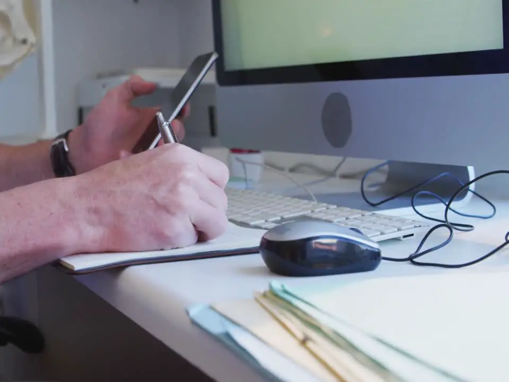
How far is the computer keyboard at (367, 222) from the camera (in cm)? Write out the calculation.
Endpoints: (228, 205), (427, 226)
Real size: about 19.3 cm
Size in pixels = sqrt((427 - 228)^2 + (226 - 205)^2) = 200 px
Focal length: about 660 px
Depth = focal length * real size / size in pixels = 660 * 19.3 / 200 = 63.7 cm
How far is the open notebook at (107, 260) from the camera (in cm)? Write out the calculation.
Endpoints: (57, 262), (261, 237)
Real size: about 15.9 cm
Size in pixels = sqrt((261 - 57)^2 + (262 - 237)^2) = 206 px
Depth = focal length * real size / size in pixels = 660 * 15.9 / 206 = 50.9 cm
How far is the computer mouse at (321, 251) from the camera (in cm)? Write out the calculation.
Endpoints: (259, 247), (379, 247)
Real size: about 7.9 cm
Size in pixels = 379 - 259 = 120 px
Depth = focal length * real size / size in pixels = 660 * 7.9 / 120 = 43.5 cm
